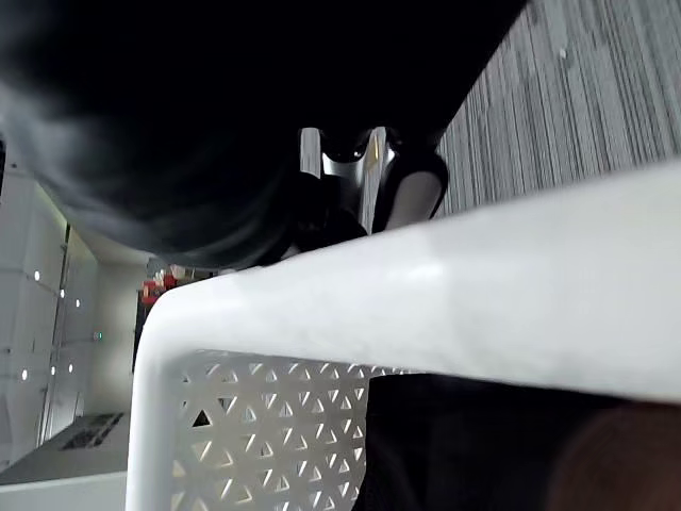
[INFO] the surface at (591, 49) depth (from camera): 23.3 in
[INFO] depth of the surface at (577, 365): 2.0 in
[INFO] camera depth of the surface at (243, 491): 5.8 in
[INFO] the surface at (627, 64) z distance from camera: 21.2 in
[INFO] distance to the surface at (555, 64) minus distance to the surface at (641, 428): 21.9 in
